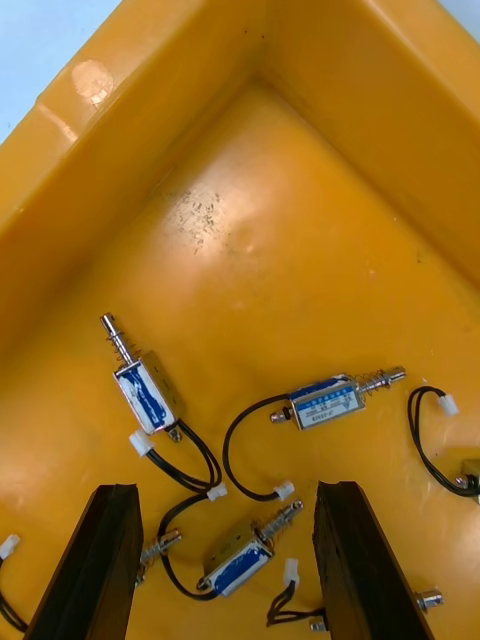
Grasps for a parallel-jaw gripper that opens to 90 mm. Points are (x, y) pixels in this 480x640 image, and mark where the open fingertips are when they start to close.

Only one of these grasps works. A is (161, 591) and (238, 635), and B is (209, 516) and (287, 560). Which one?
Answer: B

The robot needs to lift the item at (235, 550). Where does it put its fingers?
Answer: [[212, 514], [288, 559]]

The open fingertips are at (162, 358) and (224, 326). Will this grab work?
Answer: No

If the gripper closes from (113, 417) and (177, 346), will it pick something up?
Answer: Yes

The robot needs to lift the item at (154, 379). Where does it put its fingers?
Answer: [[100, 385], [176, 345]]

